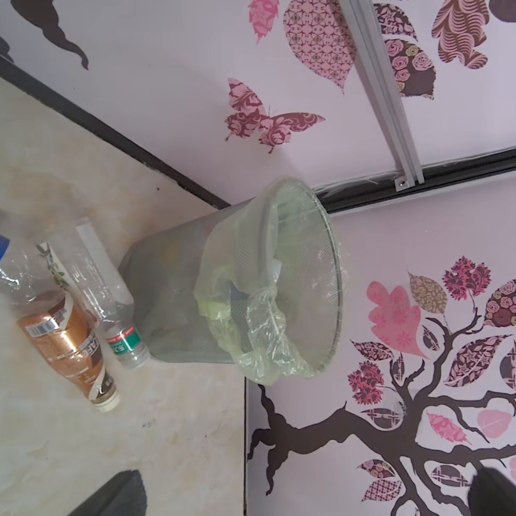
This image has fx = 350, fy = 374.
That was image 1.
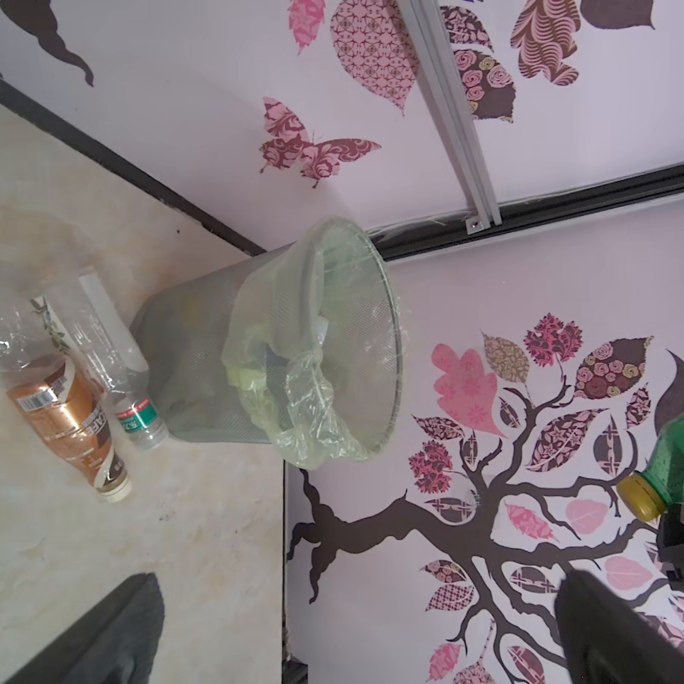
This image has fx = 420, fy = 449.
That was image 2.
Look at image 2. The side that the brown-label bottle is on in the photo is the left.
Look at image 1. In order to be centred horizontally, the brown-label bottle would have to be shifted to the right.
